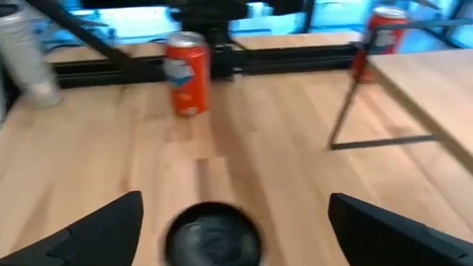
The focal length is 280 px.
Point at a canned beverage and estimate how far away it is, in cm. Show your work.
Position in the image: (187, 52)
Endpoints: (185, 31), (188, 114)
Apparent span = √((188 - 185)² + (114 - 31)²) = 83 px
Physical span ≈ 12.8 cm
Distance = focal length · physical span / apparent span = 280 · 12.8 / 83 = 43.2 cm
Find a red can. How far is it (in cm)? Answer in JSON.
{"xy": [388, 15], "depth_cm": 46.5}
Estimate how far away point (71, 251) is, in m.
0.062
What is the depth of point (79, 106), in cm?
50.0
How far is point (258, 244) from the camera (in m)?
0.145
